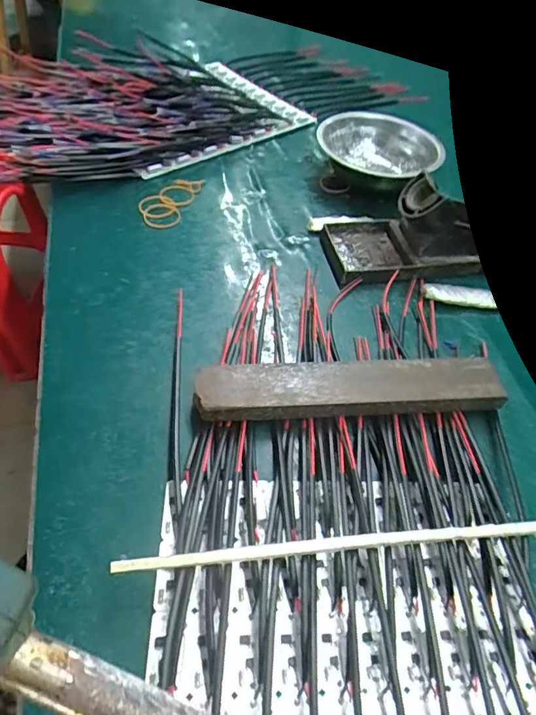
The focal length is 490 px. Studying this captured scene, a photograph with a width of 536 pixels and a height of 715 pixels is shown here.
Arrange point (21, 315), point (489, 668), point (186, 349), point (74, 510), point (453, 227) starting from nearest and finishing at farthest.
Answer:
point (489, 668) → point (74, 510) → point (186, 349) → point (453, 227) → point (21, 315)

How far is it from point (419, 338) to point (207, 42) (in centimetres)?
65.6

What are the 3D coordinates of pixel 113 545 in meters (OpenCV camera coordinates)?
(-0.083, 0.100, 0.262)

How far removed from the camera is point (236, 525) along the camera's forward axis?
0.882 ft

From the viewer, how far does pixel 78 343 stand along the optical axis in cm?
34.4

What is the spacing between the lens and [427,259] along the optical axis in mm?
413

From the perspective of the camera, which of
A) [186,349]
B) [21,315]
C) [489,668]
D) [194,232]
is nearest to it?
[489,668]

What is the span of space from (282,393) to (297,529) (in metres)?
0.08

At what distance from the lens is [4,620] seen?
0.412 feet

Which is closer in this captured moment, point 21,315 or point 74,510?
point 74,510

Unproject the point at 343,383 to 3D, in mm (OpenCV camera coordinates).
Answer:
(49, 17, 316)

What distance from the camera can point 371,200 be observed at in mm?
486

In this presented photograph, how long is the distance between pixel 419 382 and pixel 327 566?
13.1cm

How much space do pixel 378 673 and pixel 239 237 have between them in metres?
0.34

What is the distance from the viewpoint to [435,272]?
1.368ft

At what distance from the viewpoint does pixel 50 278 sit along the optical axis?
1.271ft

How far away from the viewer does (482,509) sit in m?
0.28

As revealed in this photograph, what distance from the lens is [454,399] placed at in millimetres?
317

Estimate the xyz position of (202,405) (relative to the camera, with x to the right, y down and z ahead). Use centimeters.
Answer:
(-4.0, 2.9, 29.9)

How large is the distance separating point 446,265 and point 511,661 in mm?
289

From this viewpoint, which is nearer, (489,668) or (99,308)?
(489,668)

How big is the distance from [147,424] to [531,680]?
0.795ft

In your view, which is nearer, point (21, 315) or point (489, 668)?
point (489, 668)
